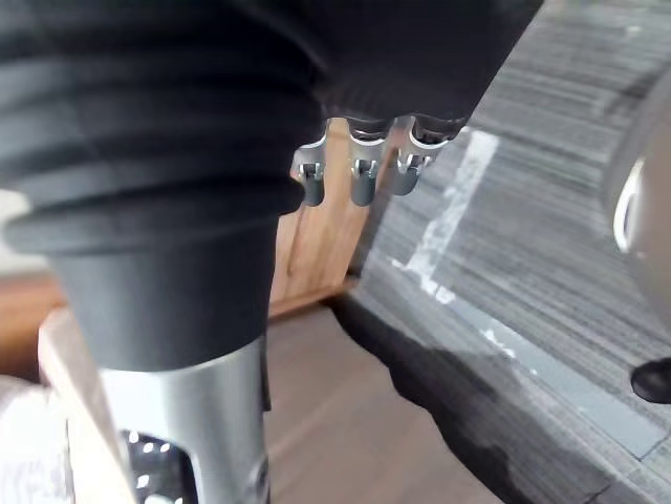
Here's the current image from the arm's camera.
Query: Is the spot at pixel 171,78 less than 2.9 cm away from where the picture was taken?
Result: no
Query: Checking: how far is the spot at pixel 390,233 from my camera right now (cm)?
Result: approx. 74.0 cm
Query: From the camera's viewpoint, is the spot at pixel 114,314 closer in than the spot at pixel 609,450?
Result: yes
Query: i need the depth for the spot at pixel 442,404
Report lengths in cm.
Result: approx. 69.5 cm
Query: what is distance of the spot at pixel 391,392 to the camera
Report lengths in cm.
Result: approx. 74.8 cm
